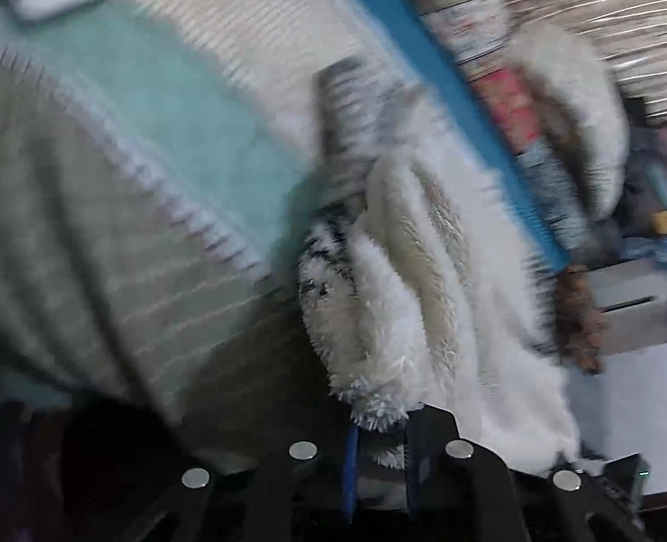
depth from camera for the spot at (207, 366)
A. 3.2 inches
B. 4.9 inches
B.
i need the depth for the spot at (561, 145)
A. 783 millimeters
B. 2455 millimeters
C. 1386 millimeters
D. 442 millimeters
A.
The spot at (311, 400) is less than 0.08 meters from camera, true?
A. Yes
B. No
B.
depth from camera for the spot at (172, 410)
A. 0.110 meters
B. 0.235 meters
A.
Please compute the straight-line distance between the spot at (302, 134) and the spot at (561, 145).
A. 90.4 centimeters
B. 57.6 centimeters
A.
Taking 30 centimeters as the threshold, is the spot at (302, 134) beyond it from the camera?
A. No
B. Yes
A.
